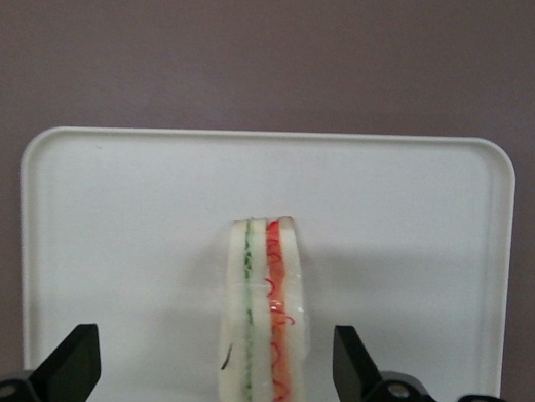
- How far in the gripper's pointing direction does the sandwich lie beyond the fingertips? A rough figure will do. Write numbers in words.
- eight centimetres
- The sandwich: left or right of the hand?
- right
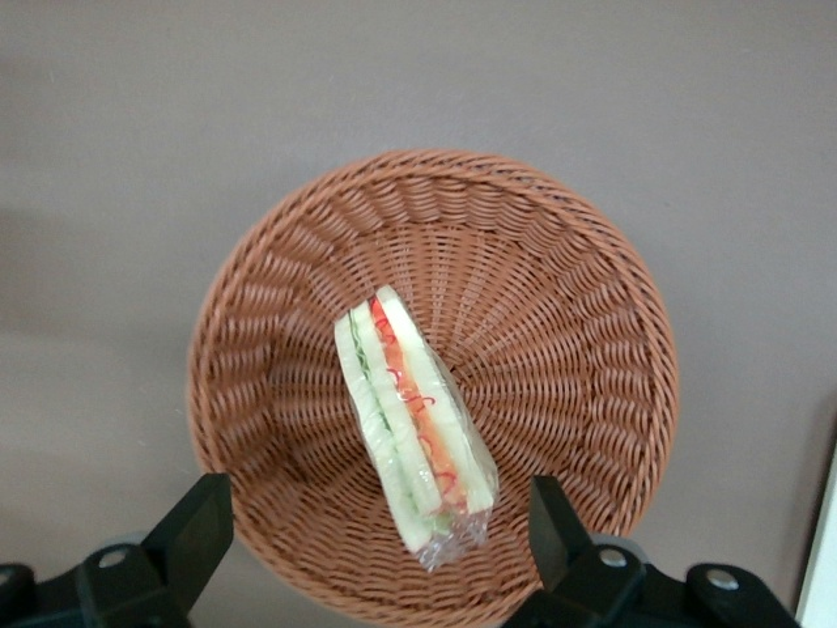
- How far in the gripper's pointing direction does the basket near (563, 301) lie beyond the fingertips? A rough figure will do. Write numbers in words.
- eighteen centimetres
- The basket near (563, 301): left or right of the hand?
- right
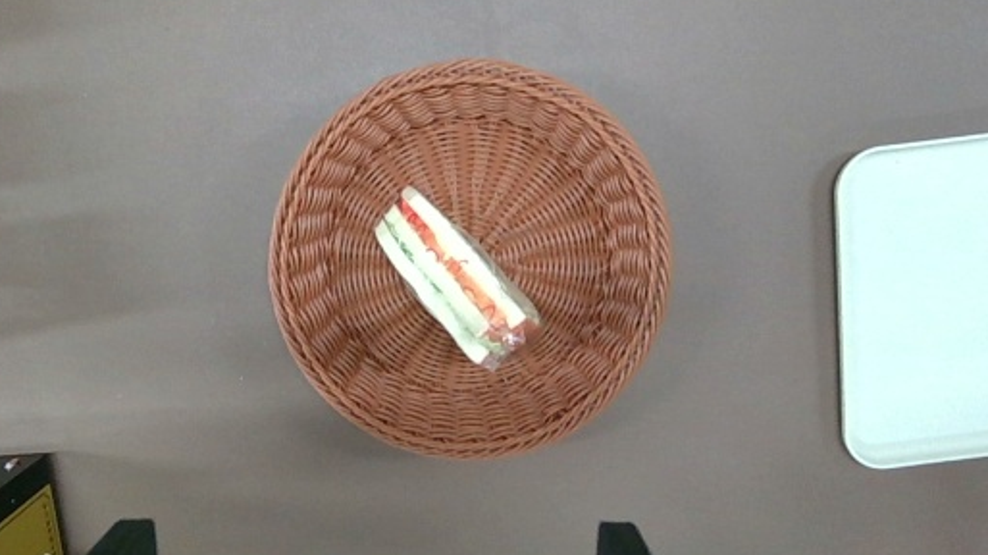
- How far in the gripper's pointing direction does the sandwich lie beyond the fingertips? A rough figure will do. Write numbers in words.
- thirty-four centimetres
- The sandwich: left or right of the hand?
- right
